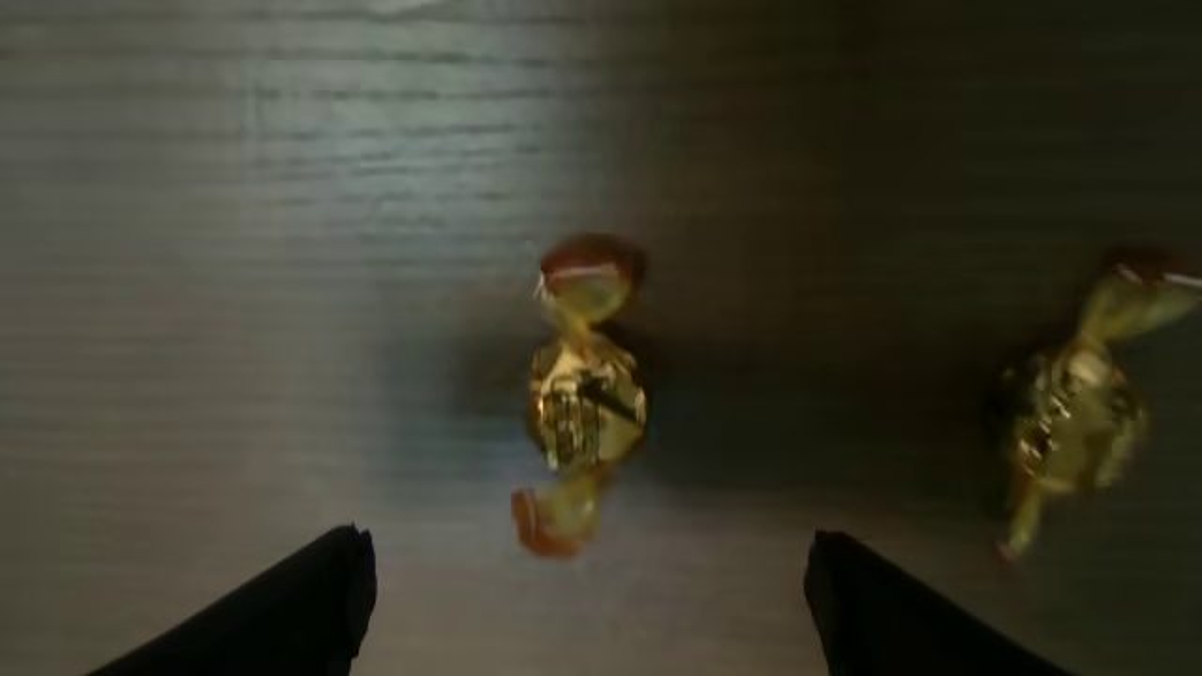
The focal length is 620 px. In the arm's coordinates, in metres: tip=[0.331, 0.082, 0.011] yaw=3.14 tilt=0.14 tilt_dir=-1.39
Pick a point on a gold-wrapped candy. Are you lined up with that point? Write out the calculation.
Gold-wrapped candy: at (583, 404)
Spot straight below the gripper: (602, 479)
Error right in the picture ≈ -0.004 m
Error up in the picture ≈ 0.015 m
Picture right, in the arm's axes = (cos(yaw), sin(yaw)) = (cos(3.14), sin(3.14)) = (-1.000, 0.002)
Picture up, in the arm's axes = (-sin(yaw), cos(yaw)) = (-0.002, -1.000)
Move = error right × picture right + error up × picture up = -0.004 × (-1.000, 0.002) + 0.015 × (-0.002, -1.000) = (0.004, -0.015) m
New position = tip + move = (0.331, 0.082) + (0.004, -0.015) = (0.335, 0.067) m
Distance to move = √(0.004² + (-0.015)²) = 0.016 m
Lined up (within 0.02 m)? 0.016 < 0.02, so yes
